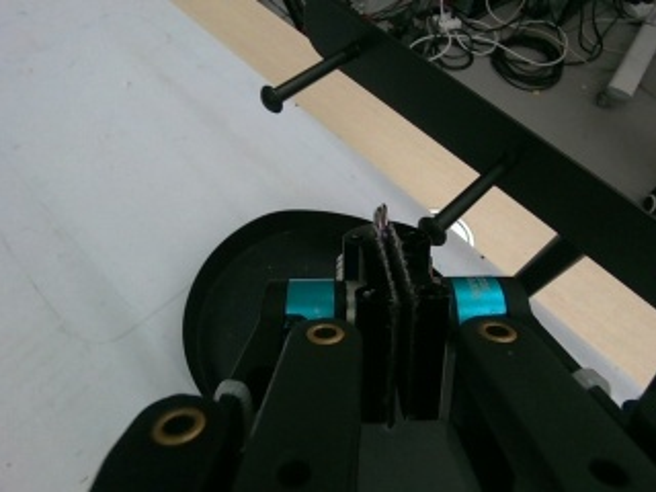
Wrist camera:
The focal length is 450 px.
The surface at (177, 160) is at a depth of 14.0 inches.
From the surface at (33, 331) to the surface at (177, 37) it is 11.2 inches.
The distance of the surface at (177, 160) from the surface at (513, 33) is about 54.1 inches.
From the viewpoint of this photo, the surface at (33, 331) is 11.4 inches away.
